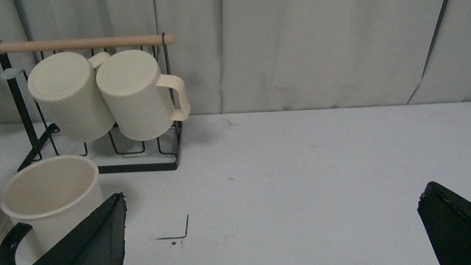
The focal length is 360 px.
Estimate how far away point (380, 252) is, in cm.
39.2
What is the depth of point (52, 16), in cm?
52.2
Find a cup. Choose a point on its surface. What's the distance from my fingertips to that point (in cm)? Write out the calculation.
Where the fingertips would meet: pixel (257, 195), depth ≈ 10.0 cm
Cup: pixel (48, 197), depth ≈ 40.7 cm
Forward = object depth - fingertip depth = 40.7 - 10.0 = 30.7 cm
Right of the fingertips ≈ -21.3 cm
Down from the fingertips ≈ 7.2 cm
Total distance = √(forward² + right² + down²) = √(30.7² + (-21.3)² + 7.2²) = 38.1 cm
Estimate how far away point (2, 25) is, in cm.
51.9
